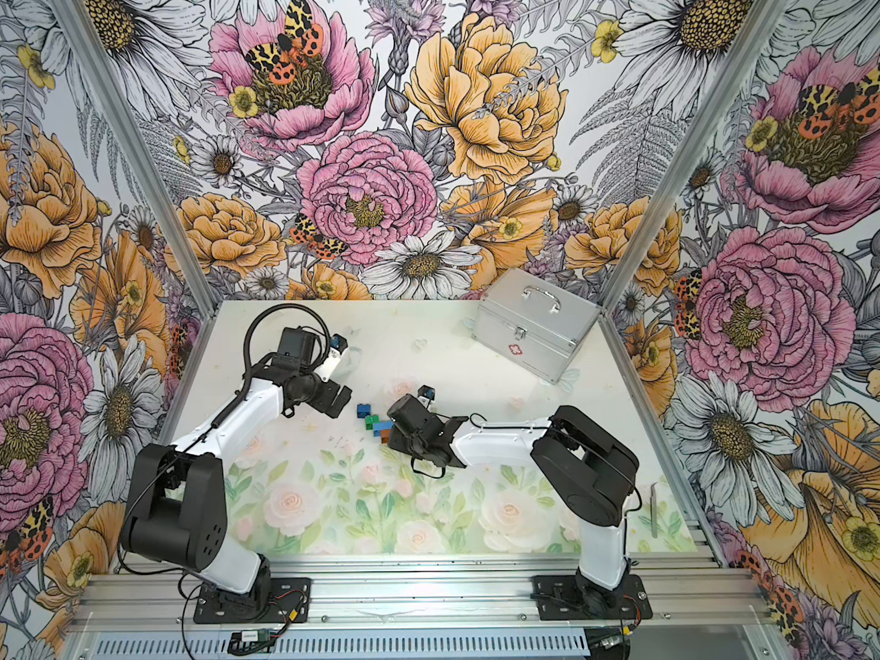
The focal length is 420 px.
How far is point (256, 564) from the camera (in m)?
0.652
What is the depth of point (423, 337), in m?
1.165
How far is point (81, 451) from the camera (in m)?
0.760
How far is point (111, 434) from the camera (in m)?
0.841
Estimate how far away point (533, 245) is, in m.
1.122
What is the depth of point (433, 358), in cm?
112.6
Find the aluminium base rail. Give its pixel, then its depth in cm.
(346, 590), 116.0 cm
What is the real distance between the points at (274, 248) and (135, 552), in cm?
82.3
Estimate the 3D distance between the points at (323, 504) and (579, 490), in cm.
54.6
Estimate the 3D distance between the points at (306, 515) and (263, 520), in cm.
8.6
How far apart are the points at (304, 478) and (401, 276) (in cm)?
60.8
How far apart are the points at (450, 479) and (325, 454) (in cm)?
28.0
